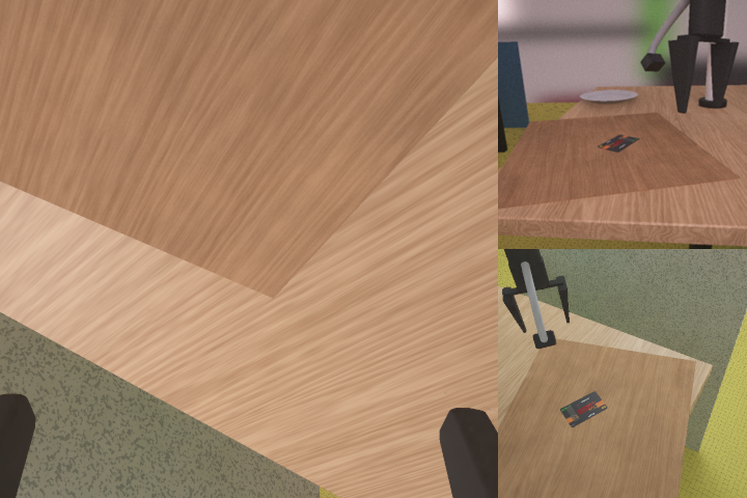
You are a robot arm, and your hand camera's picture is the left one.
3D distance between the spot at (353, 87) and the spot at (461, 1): 1.4 inches
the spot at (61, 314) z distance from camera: 9.8 inches
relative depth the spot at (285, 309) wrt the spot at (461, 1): 3.6 inches
